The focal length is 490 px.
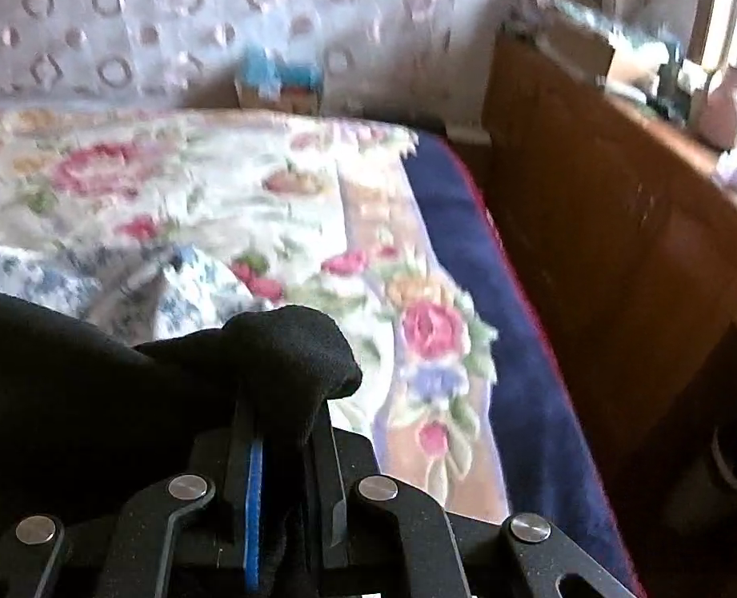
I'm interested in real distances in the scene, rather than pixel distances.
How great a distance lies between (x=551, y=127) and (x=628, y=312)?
723 millimetres

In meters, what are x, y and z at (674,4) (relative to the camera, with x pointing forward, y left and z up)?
(1.325, -1.145, 1.001)

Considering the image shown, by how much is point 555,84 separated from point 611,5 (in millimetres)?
464

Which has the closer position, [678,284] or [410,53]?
[678,284]

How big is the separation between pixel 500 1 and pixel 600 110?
719mm

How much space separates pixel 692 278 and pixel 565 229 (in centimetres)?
59.2

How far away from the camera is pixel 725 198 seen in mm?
947

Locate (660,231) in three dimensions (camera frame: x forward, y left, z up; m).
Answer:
(1.179, -0.787, 0.164)

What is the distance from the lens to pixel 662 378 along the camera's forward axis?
1.162 metres

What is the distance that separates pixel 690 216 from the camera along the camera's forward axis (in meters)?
1.066

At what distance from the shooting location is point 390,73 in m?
1.906

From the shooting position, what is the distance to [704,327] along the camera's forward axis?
3.392 ft

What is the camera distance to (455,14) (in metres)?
1.765

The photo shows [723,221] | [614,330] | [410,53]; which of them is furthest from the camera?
[410,53]

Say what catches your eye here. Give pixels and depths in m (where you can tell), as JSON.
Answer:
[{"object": "blue-patterned cloth", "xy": [29, 275]}, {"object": "wooden counter", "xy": [685, 243], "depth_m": 1.094}]

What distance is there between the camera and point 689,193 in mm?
1064

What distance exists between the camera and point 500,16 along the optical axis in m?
1.773

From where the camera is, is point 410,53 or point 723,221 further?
point 410,53
